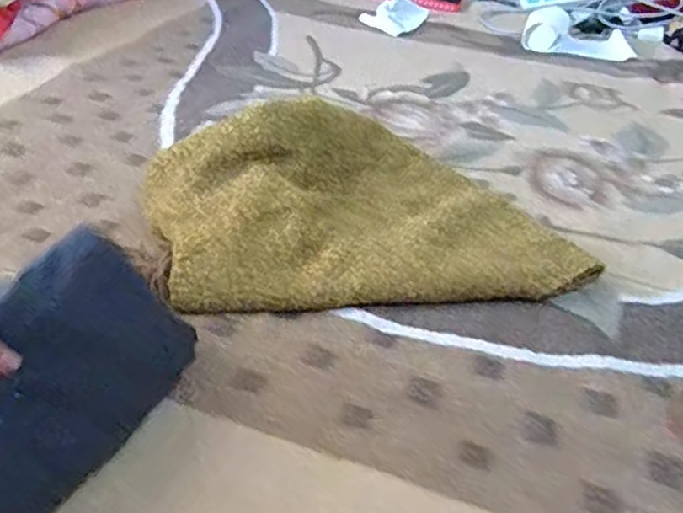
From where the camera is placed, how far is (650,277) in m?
0.78

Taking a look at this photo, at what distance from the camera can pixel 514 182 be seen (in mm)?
950

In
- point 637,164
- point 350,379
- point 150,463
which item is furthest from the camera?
point 637,164

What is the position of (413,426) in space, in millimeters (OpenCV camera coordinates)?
(64, 150, 577)

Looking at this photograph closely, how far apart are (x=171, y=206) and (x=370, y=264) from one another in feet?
0.80

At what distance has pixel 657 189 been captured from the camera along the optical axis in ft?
3.15

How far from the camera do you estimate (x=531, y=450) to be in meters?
0.56

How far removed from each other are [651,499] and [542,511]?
9.9 centimetres

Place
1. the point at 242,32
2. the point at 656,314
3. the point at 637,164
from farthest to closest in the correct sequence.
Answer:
the point at 242,32 > the point at 637,164 > the point at 656,314

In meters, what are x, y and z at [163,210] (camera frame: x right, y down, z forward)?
(-0.206, -0.054, 0.752)

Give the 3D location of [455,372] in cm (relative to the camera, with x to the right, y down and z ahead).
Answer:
(11.0, 11.2, 62.6)

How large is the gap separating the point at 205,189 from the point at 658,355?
1.758ft

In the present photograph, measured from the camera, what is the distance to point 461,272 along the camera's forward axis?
71.3 centimetres

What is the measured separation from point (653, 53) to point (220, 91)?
101.9 cm

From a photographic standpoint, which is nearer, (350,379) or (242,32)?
(350,379)

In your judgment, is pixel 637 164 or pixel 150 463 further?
pixel 637 164

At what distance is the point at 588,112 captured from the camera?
116.5 centimetres

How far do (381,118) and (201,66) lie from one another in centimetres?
37.4

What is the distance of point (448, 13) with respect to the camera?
1625 mm

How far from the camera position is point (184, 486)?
19.91 inches

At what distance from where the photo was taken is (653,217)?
2.895 feet

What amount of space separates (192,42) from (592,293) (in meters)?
0.94

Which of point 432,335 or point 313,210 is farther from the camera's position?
point 313,210
